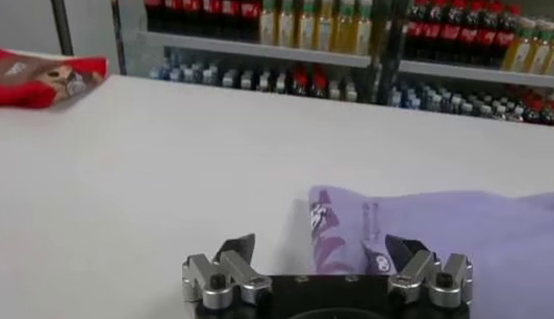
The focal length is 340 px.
Prompt: distance from the spot at column 35, row 29 to the spot at column 82, row 186? In meters, please.
Response: about 2.10 meters

Prompt: Between the spot at column 82, row 186 and the spot at column 35, row 29, what's closest to the camera?
Response: the spot at column 82, row 186

Prompt: So how far is the spot at column 489, row 256 from the spot at column 164, row 19? In meters, please.
Response: about 1.34 meters

Prompt: Please report the distance between the lens and the spot at column 489, row 256. In meters, please.
Response: about 0.27 meters

Prompt: What distance separates the spot at column 164, row 19 from the camera? In meters, please.
Response: about 1.31 meters

Prompt: Depth order question: does the spot at column 335, row 205 come after the spot at column 223, row 75 going away from the camera?
Response: no

Prompt: Estimate the real-world distance between the spot at column 335, row 205 and the spot at column 324, row 32. In meters, please.
Response: about 1.10 meters

Prompt: Estimate depth: the spot at column 324, row 32. In meters, please.
Response: about 1.28 meters

